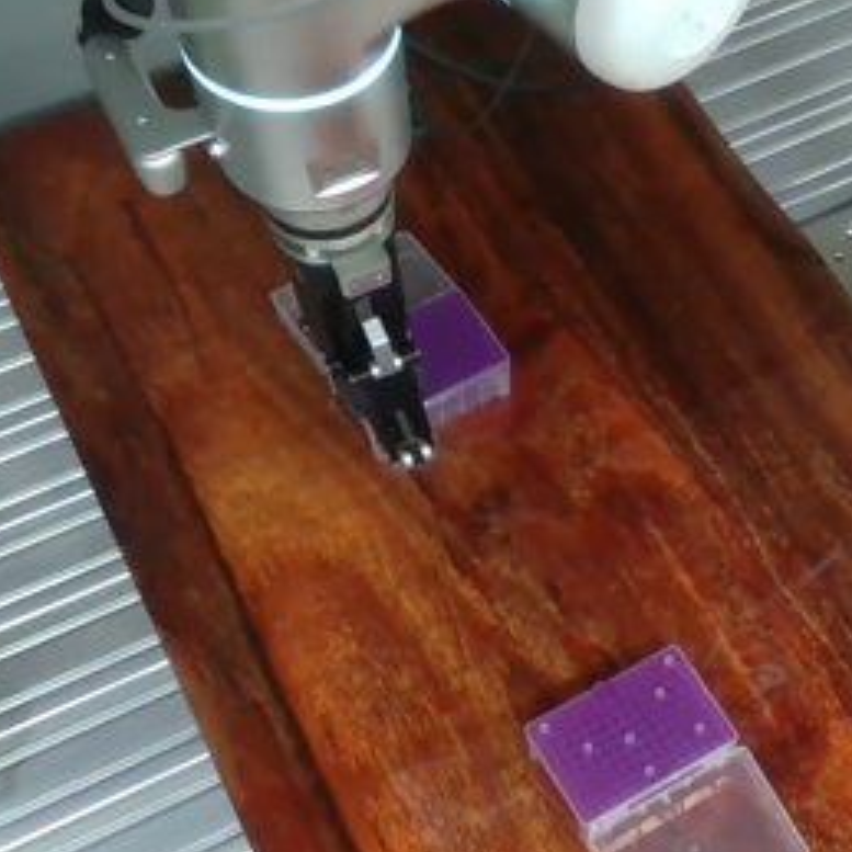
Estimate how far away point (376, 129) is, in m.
0.71
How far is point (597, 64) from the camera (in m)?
0.64
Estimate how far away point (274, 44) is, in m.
0.64
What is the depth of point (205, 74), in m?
0.67
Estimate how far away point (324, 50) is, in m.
0.66
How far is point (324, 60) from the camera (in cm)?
65.9
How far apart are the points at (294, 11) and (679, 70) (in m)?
0.16
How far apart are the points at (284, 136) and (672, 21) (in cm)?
19.0
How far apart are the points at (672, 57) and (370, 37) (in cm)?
13.6
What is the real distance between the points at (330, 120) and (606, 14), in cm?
15.2
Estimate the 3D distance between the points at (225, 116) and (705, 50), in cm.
22.1
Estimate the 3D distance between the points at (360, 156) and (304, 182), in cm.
2.9
